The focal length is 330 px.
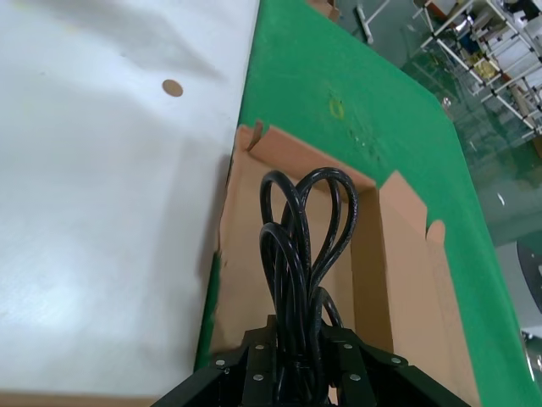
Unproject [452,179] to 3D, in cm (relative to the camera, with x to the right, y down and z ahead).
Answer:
(39.4, -5.7, 72.2)

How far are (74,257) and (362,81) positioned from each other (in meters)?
0.630

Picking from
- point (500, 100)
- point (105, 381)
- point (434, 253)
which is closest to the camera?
point (105, 381)

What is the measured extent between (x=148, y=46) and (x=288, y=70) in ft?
0.770

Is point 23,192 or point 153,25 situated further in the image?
point 153,25

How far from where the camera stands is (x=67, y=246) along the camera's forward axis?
0.269m

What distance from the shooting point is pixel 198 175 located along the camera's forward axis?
1.215 ft

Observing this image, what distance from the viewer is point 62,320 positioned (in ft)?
0.805

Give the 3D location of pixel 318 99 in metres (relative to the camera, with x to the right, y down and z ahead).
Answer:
(0.078, -0.182, 0.570)

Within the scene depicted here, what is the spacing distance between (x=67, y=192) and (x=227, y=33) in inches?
14.43

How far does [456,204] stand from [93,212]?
26.17 inches

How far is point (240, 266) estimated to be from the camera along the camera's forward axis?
1.117 feet

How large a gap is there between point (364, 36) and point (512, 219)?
2.199 metres

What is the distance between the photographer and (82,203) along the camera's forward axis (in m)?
0.291

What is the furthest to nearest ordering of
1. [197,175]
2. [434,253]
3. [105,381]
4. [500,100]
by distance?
[500,100] > [434,253] > [197,175] > [105,381]

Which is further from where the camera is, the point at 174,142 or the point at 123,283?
the point at 174,142

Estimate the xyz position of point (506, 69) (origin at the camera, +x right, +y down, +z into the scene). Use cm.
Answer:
(284.8, -164.8, 399.1)

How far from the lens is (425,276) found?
1.610 feet

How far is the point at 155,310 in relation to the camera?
0.284m

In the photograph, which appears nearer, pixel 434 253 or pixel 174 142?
pixel 174 142

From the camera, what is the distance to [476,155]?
3.254m

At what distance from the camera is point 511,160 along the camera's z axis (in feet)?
12.279

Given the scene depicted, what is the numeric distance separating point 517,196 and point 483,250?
3404 mm
